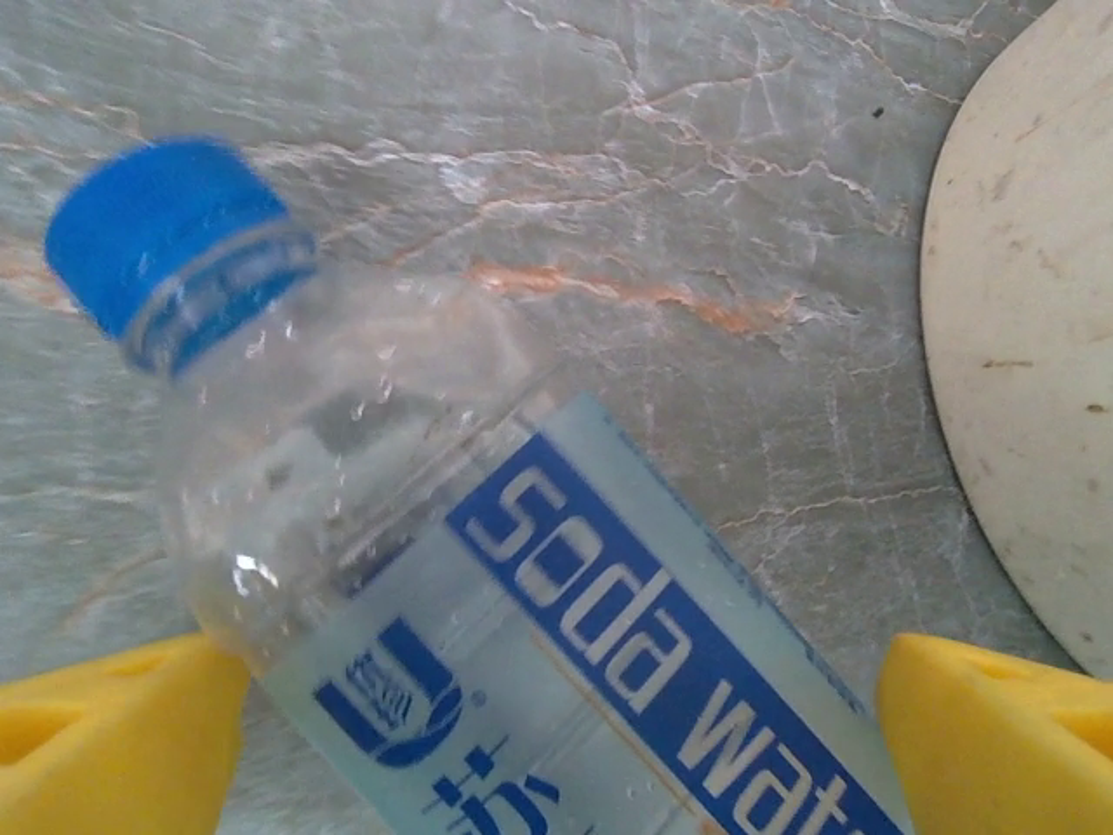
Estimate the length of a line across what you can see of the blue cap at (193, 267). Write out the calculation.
True span ≈ 2.7 cm
Opposite edges: (112, 162), (238, 325)
Span in pixels = √((238 - 112)² + (325 - 162)²) = 206 px
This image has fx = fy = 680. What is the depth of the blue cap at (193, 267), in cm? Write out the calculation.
Distance from the camera = focal length × true span / span in pixels = 680 × 2.7 / 206 = 8.9 cm
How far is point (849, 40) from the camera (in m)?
0.175
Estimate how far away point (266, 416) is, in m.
0.085
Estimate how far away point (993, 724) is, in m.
0.071
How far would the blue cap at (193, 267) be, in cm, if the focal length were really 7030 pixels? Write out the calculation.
Distance from the camera = focal length × true span / span in pixels = 7030 × 2.7 / 206 = 92.1 cm
